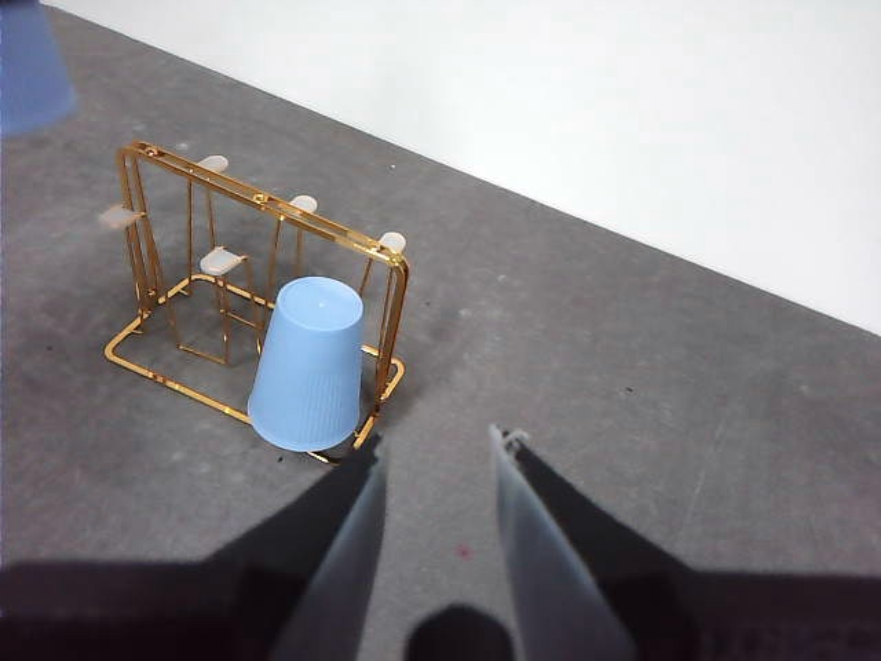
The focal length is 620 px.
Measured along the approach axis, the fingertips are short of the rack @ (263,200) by 31 cm.
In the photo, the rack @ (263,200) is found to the left of the gripper.
